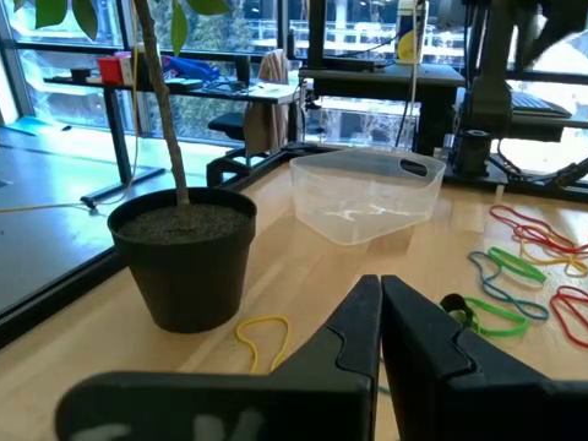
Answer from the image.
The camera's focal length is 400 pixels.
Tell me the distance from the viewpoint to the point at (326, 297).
0.40 m.
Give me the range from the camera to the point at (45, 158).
3.75 m.
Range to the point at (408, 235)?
0.52 m.
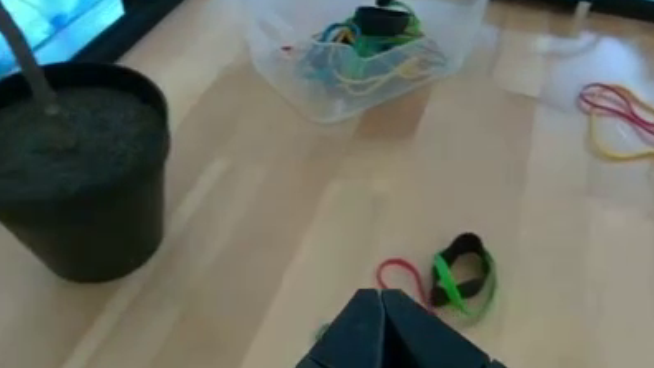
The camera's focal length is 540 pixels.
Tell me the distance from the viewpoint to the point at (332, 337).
0.08 m.
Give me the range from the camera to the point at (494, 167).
0.43 m.
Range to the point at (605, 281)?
0.35 m.
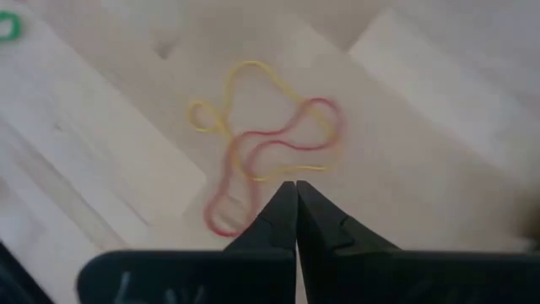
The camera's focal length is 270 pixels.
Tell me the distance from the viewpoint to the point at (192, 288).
0.04 m.
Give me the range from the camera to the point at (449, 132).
0.19 m.
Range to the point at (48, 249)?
0.25 m.
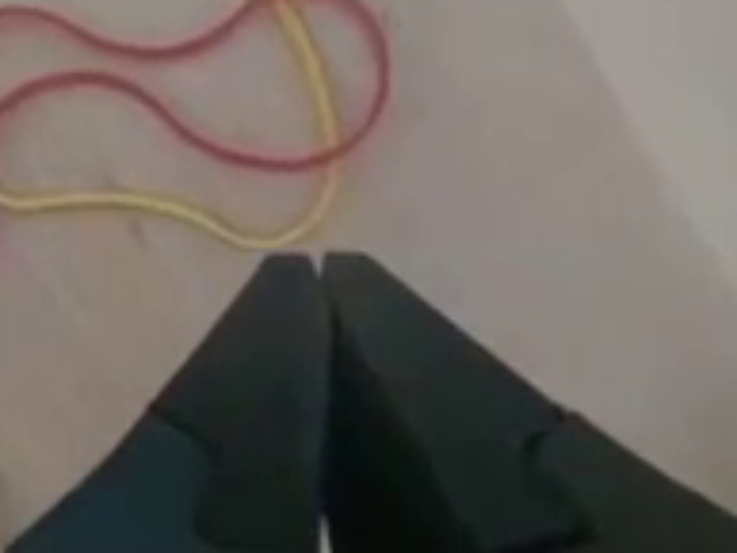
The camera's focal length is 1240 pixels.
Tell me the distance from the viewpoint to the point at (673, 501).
0.07 m.
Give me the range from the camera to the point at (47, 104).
0.24 m.
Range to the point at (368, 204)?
0.24 m.
